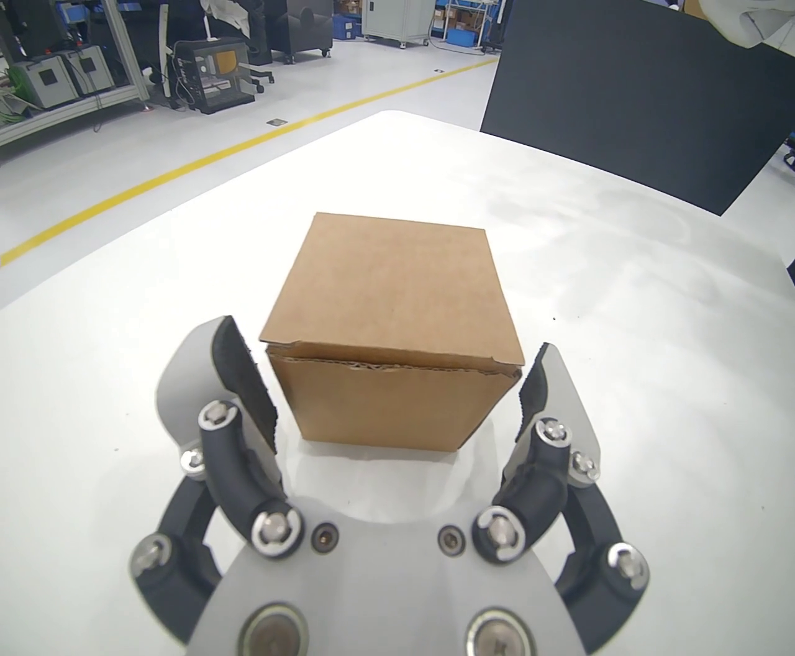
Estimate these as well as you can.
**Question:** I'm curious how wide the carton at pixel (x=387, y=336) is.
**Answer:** 8.3 centimeters.

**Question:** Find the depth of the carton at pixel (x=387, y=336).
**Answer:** 9.6 centimeters.

